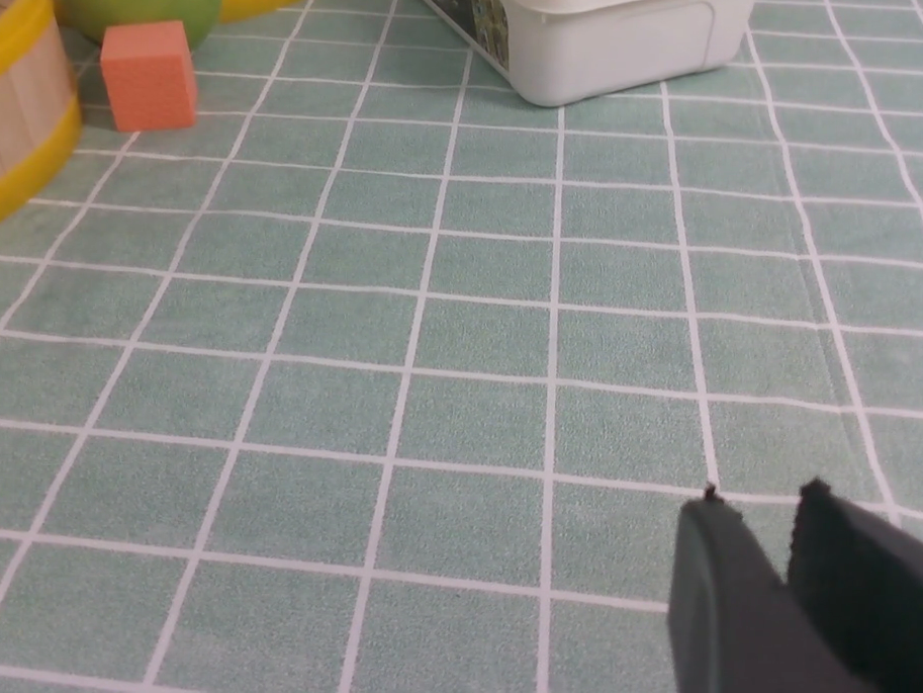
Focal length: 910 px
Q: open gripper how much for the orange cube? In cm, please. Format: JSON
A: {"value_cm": 4.0}
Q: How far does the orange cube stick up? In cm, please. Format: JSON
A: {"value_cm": 3.7}
